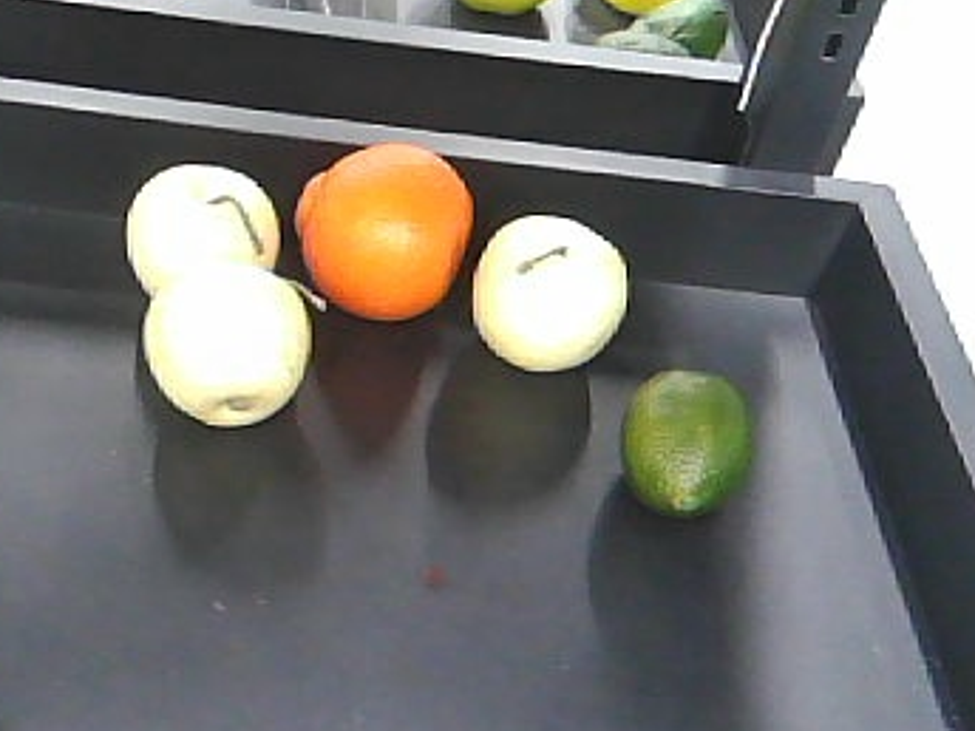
Input: how wide the orange is in cm? Tell me briefly.
Output: I'd put it at 9.1 centimeters.
